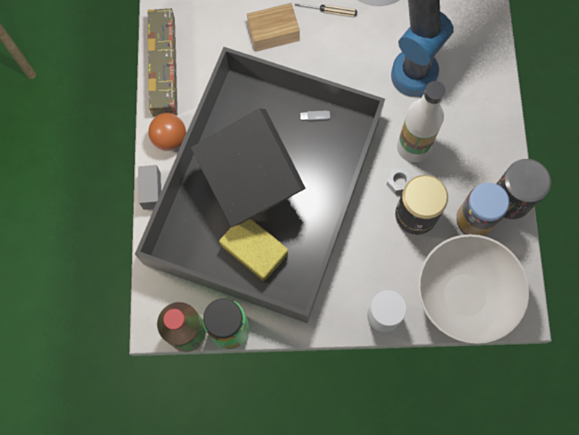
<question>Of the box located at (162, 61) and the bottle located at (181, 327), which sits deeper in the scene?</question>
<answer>the box</answer>
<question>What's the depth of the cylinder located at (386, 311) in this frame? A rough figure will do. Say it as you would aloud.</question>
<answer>one hundred twenty-two centimetres</answer>
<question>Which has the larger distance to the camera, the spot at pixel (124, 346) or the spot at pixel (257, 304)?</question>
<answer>the spot at pixel (124, 346)</answer>
